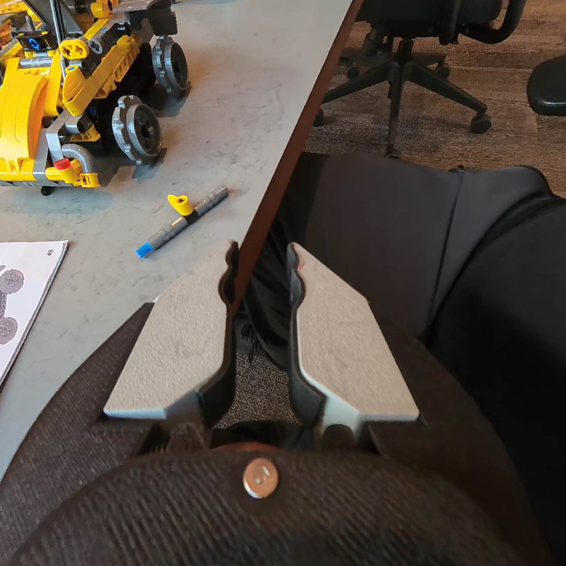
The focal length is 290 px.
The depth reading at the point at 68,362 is 13.0 centimeters.
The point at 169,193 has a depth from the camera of 17.9 centimeters.
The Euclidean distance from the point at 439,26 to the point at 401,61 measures 25.2 centimeters.
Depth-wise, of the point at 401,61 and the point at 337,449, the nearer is the point at 337,449.
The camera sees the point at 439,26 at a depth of 83.4 centimeters.
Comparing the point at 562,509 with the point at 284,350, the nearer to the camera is the point at 562,509.
